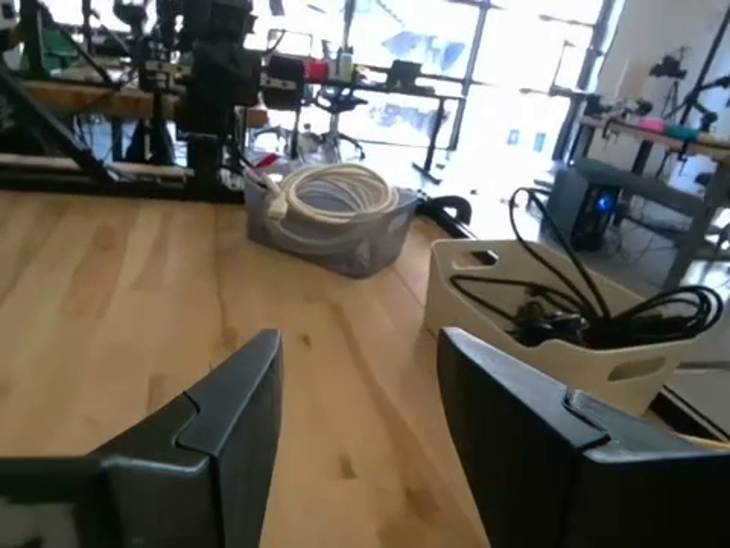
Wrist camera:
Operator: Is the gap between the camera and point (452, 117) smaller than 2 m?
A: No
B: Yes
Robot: A
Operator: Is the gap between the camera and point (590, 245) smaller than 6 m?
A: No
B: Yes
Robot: B
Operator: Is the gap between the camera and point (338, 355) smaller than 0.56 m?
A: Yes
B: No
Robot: A
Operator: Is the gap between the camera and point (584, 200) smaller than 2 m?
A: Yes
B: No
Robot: B
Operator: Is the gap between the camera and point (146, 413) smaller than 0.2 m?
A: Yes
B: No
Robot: B
